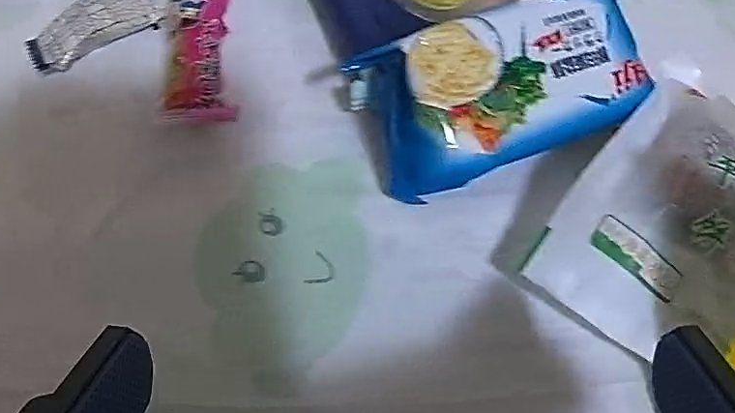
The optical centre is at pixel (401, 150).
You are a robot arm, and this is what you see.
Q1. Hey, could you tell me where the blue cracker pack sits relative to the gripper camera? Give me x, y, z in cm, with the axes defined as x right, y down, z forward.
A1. (2.4, -1.9, 16.2)

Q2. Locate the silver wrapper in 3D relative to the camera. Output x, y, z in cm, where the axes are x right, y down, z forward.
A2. (-9.9, -5.2, 18.5)

